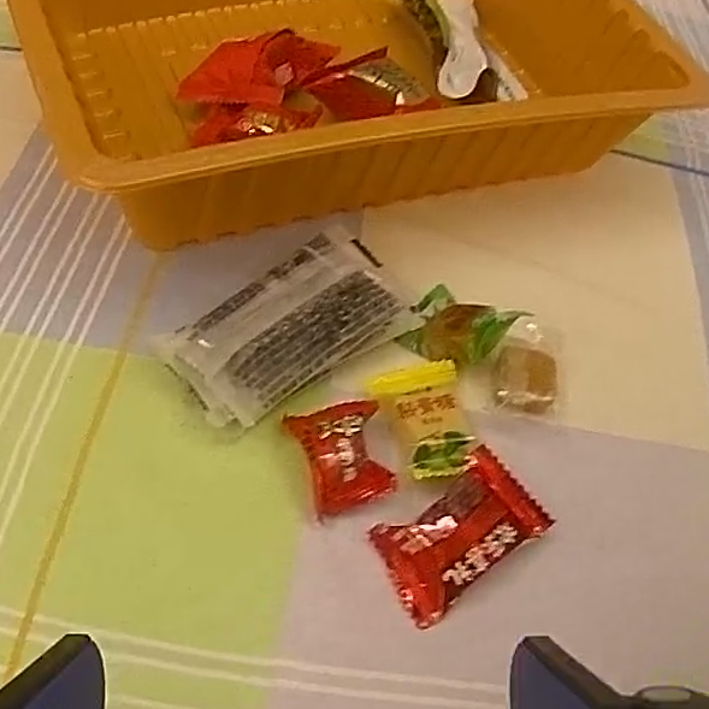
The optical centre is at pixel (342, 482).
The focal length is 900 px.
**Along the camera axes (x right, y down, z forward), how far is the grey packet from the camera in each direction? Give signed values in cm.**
(-0.8, -3.0, 28.8)

